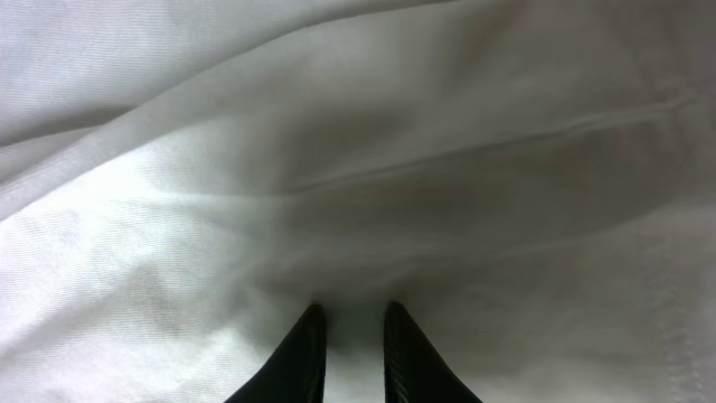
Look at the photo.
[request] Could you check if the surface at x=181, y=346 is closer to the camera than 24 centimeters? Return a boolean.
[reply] true
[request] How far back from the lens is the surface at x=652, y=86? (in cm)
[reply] The depth is 8.5 centimeters.
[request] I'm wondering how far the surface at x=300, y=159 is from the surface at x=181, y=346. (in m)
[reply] About 0.065 meters, straight-line.
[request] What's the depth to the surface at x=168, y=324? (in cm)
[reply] Close to 10.3 centimeters.
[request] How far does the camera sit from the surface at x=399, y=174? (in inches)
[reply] The depth is 3.6 inches.
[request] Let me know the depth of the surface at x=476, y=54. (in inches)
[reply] 3.4 inches from the camera.
